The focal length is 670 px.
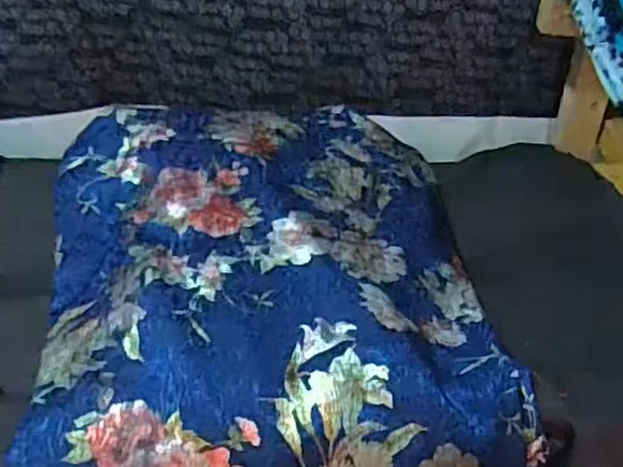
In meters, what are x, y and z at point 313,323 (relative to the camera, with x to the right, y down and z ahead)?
(0.003, 0.079, 0.578)

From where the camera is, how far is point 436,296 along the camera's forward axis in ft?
2.097

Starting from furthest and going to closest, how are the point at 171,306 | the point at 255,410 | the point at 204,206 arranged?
the point at 204,206
the point at 171,306
the point at 255,410

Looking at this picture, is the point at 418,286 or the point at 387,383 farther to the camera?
the point at 418,286

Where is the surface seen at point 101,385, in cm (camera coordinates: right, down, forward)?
(-16.4, 12.3, 54.6)

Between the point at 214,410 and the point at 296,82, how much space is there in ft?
1.943

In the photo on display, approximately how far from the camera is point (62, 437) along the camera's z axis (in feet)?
1.693

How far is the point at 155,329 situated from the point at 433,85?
60.6 centimetres

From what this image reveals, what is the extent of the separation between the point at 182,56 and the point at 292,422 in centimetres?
62.8

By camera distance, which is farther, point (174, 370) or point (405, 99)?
point (405, 99)

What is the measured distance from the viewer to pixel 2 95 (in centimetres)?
99.2

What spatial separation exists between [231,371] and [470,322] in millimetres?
227

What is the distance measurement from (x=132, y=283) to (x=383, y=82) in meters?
0.530

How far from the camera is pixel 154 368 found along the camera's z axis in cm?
54.8

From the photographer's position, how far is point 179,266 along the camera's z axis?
0.622 meters

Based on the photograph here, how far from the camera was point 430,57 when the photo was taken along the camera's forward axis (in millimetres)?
975

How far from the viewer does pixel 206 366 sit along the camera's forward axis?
0.540 meters

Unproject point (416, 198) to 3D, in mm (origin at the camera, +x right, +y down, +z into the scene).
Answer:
(122, -38, 757)

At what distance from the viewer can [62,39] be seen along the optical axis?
0.967 meters

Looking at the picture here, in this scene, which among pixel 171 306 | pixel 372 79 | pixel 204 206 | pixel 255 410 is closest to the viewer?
pixel 255 410

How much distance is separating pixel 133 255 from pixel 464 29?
585 millimetres

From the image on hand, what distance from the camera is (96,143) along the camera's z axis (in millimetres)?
767
